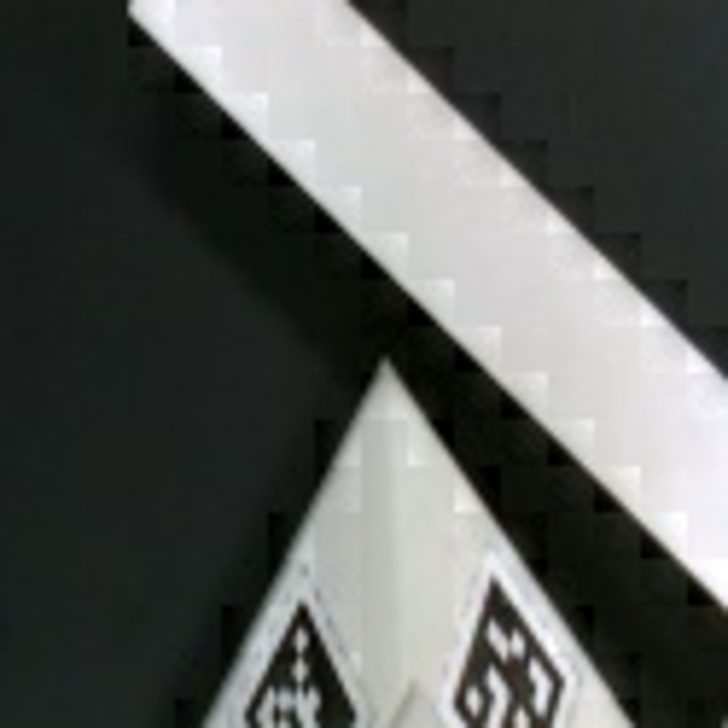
1. What depth would a depth sensor at the camera report for the spot at pixel <527, 579>? (in mm) Use a full sentence.
The distance from the camera to the spot at pixel <527, 579> is 200 mm.
2. Estimate the camera's range to the spot at pixel <695, 113>. (in mm) Use a full sentence.
The distance between the lens and the spot at pixel <695, 113> is 203 mm.
3. Tell me how far into the scene the spot at pixel <381, 451> sits, measured from the camera. (in mm) Use a full sentence.
The estimated depth of the spot at pixel <381, 451> from the camera is 192 mm.
4. Give me the depth of the spot at pixel <591, 340>. (in mm) Use a full sentence.
The range from the camera to the spot at pixel <591, 340> is 176 mm.
5. Compare the depth of the spot at pixel <195, 527> and the spot at pixel <585, 247>. Which is farther? Use a full sentence.
Between the spot at pixel <195, 527> and the spot at pixel <585, 247>, the object deeper in the scene is the spot at pixel <195, 527>.
6. Where along the depth axis is the spot at pixel <55, 183>, counting from the camera? (in mm) Use a full sentence.
In this image, the depth of the spot at pixel <55, 183> is roughly 198 mm.
7. Distance of the spot at pixel <527, 579> relative to the spot at pixel <195, 527>? (in mm) Use a full sentence.
A straight line from the spot at pixel <195, 527> to the spot at pixel <527, 579> would be 73 mm long.
